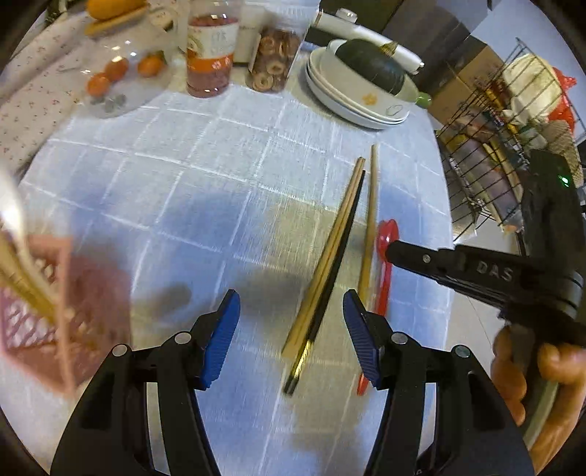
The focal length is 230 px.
A string stretched from the spot at [453, 171] to the spot at [241, 286] would measure 21.0 in.
Relative to the camera, the spot at [453, 171] is deeper than the spot at [241, 286] by 9.6 in.
In the real scene, the spot at [355, 390] and the spot at [400, 353] are separated by 6.0 in, point to point.
The distance between the lens and the spot at [400, 353] is 2.7 in.
Measured from the camera, the farther of the spot at [321, 249] and the spot at [227, 361] is the spot at [321, 249].
As the crow flies, the spot at [321, 249] to the spot at [230, 375] is 5.4 in.
The camera is separated from the spot at [355, 390] by 7.0 in.
